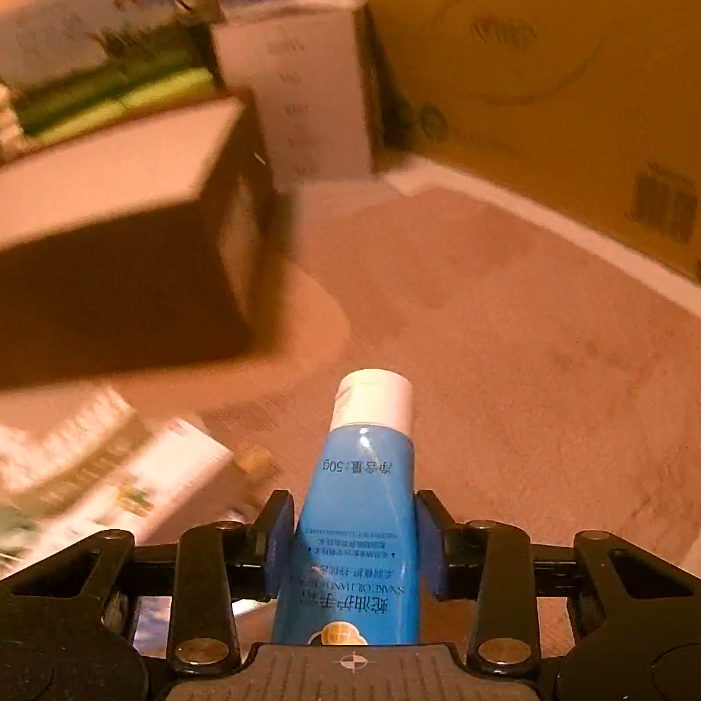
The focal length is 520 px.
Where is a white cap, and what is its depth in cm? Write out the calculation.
Position in the image: (371, 395)
Endpoints: (336, 397), (412, 405)
Size in pixels = √((412 - 336)² + (405 - 397)²) = 76 px
Real size ≈ 2.4 cm
Depth = focal length × real size / size in pixels = 520 × 2.4 / 76 = 16.4 cm
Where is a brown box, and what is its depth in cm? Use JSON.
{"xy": [110, 251], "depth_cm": 26.8}
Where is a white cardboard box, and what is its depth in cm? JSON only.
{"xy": [302, 52], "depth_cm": 40.7}
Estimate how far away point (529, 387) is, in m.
0.290
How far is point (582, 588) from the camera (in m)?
0.078
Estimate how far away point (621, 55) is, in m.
0.279
